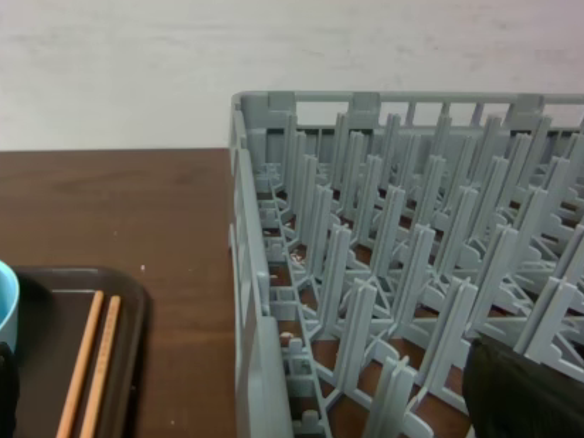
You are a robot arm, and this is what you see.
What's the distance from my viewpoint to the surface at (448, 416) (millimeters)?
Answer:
290
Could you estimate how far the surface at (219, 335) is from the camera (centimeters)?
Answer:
32.8
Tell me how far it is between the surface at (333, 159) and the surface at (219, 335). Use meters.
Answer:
0.256
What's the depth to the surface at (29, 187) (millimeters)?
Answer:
478
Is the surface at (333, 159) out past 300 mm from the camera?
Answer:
yes
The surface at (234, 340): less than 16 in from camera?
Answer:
yes
